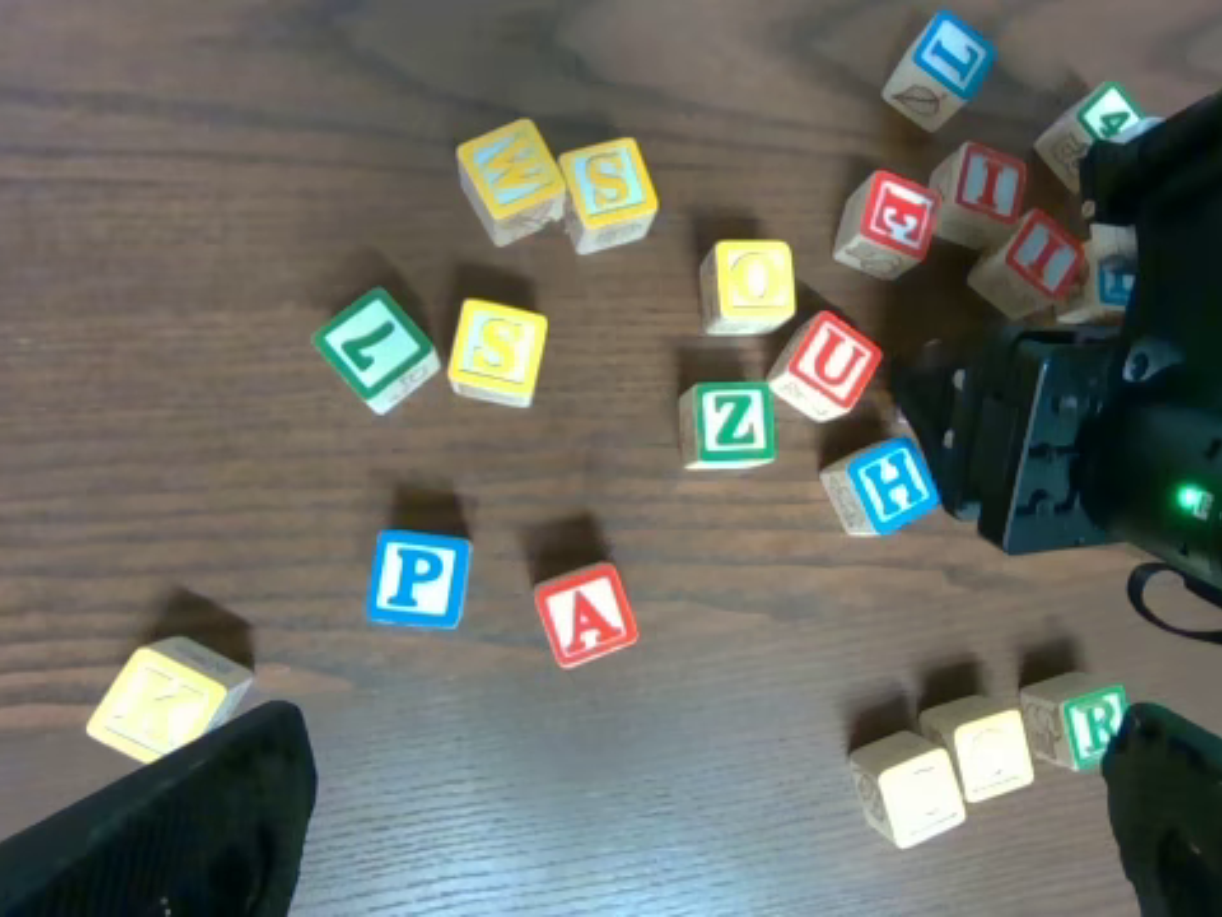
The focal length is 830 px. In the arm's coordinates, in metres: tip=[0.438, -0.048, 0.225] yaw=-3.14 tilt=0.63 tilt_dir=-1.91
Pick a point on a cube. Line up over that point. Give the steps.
Cube: pixel (497, 355)
Where the gripper would land: (564, 629)
Gap right in the picture ≈ -0.027 m
Gap up in the picture ≈ 0.095 m
Picture right, in the arm's axes = (cos(yaw), sin(yaw)) = (cos(-3.14), sin(-3.14)) = (-1.000, -0.002)
Picture up, in the arm's axes = (-sin(yaw), cos(yaw)) = (0.002, -1.000)
Move = gap right · picture right + gap up · picture up = -0.027 · (-1.000, -0.002) + 0.095 · (0.002, -1.000) = (0.027, -0.095) m
Target = tip + move = (0.438, -0.048) + (0.027, -0.095) = (0.465, -0.143) m
Length of the move = √(0.027² + (-0.095)²) = 0.099 m
Lined up before the move (within 0.02 m)? 0.099 ≥ 0.02, so no
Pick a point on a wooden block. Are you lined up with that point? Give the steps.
Wooden block: pixel (905, 778)
Where the gripper would land: (564, 629)
Gap right in the picture ≈ 0.129 m
Gap up in the picture ≈ -0.056 m
Picture right, in the arm's axes = (cos(yaw), sin(yaw)) = (cos(-3.14), sin(-3.14)) = (-1.000, -0.002)
Picture up, in the arm's axes = (-sin(yaw), cos(yaw)) = (0.002, -1.000)
Move = gap right · picture right + gap up · picture up = 0.129 · (-1.000, -0.002) + (-0.056) · (0.002, -1.000) = (-0.129, 0.056) m
Target = tip + move = (0.438, -0.048) + (-0.129, 0.056) = (0.309, 0.008) m
Length of the move = √((-0.129)² + 0.056²) = 0.141 m
Lined up (within 0.02 m)? 0.141 ≥ 0.02, so no
